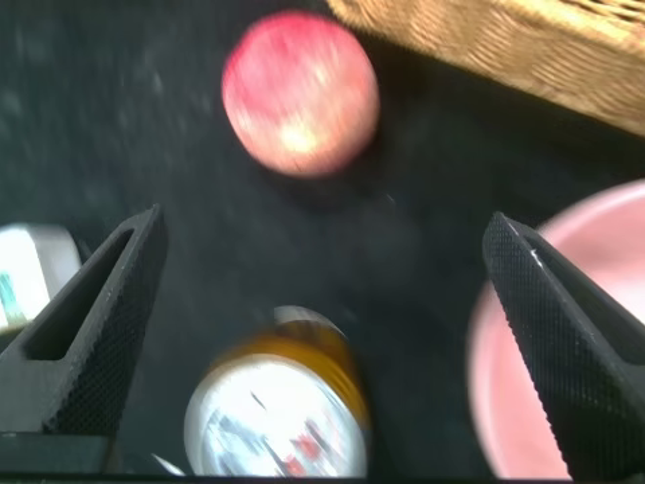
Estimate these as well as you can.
the point at (536, 148) depth value (centimeters): 23.1
the point at (538, 51) or the point at (325, 373) farther away: point at (538, 51)
the point at (261, 237) camera range (centimeters): 23.9
the point at (571, 207) camera range (centimeters): 23.0
